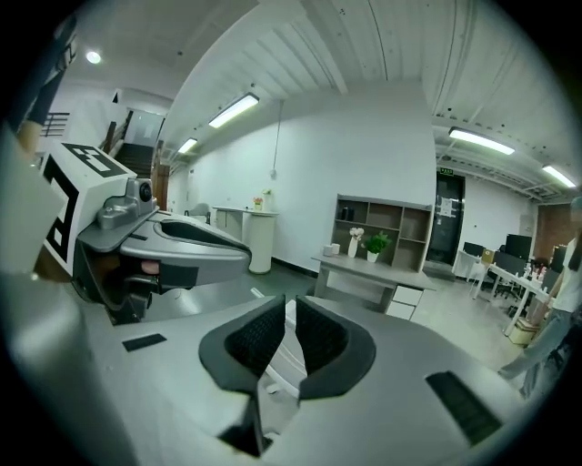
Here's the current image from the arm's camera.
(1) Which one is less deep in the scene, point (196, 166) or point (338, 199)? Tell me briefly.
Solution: It looks like point (338, 199) is nearer.
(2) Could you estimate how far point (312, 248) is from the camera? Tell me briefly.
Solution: 1.65 metres or so.
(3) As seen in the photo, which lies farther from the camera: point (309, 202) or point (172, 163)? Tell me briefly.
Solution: Point (172, 163) is further.
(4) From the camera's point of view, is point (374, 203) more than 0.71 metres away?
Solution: yes
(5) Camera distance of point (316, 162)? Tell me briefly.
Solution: Estimated at 1.54 metres.
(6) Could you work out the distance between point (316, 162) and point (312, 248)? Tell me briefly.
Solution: I get 1.05 metres.
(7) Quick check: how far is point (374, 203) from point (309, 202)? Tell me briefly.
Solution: About 0.73 metres, straight-line.
